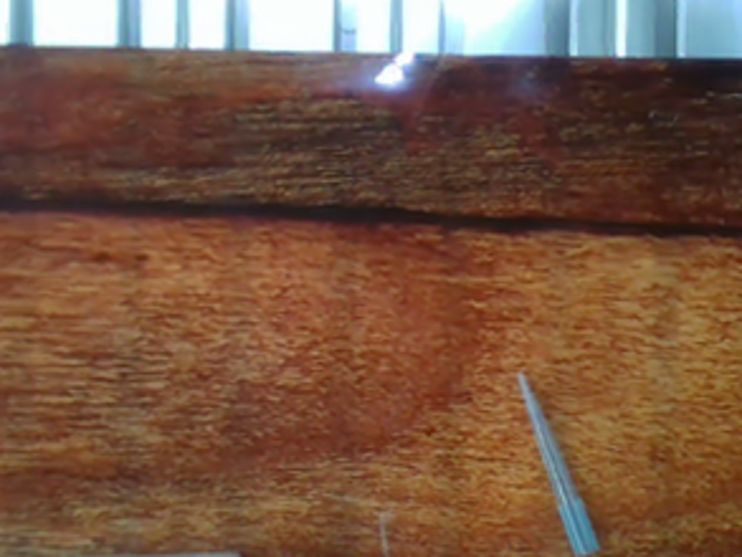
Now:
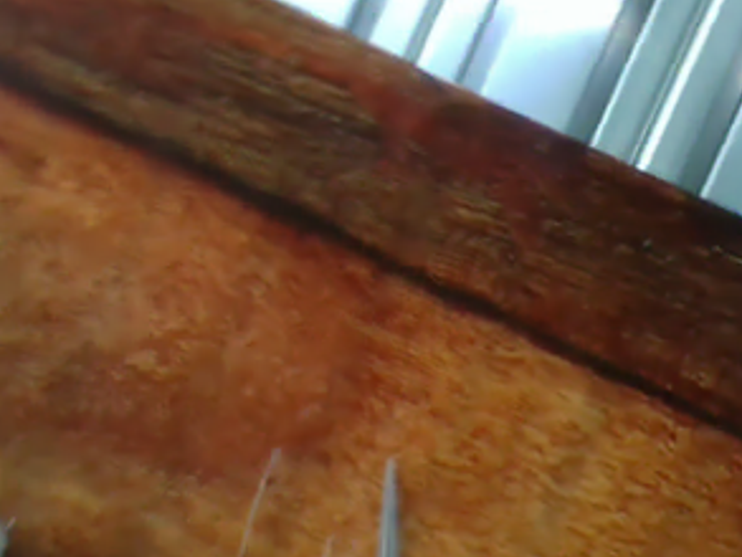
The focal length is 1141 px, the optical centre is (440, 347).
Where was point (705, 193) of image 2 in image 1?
[681, 53]
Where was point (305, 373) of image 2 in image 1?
[421, 335]
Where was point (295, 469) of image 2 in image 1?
[446, 413]
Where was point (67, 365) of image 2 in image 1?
[232, 407]
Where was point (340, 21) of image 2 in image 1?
[329, 46]
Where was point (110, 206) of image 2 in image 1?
[212, 269]
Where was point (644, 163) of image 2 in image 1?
[621, 51]
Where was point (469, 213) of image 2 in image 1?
[498, 152]
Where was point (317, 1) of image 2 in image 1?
[302, 40]
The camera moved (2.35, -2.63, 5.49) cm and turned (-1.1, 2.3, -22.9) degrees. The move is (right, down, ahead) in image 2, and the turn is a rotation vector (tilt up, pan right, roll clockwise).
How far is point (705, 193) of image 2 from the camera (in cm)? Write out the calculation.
In image 1: (681, 53)
Lens distortion: small
Without the rotation = (681, 53) rotated by (1.1, -2.3, 22.9) degrees = (734, 141)
Parallax in y = 141 − 193 = -52 px
Pixels from centre = 141 − 347 = -206 px
Depth = (focal length × move down − pixels from centre × move ahead) / parallax = (1141 × (-2.63) − (-206) × 5.49) / (-52) = (-3000.83 − (-1130.94)) / (-52) = -1869.89 / (-52) = 36.0 cm
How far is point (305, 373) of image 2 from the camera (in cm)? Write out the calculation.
In image 1: (421, 335)
Lens distortion: small
Without the rotation = (421, 335) rotated by (1.1, -2.3, 22.9) degrees = (387, 298)
Parallax in x = 387 − 305 = 82 px
Pixels from centre = 387 − 440 = -53 px
Depth = (focal length × move right − pixels from centre × move ahead) / parallax = (1141 × 2.35 − (-53) × 5.49) / 82 = (2681.35 − (-290.97)) / 82 = 2972.32 / 82 = 36.2 cm
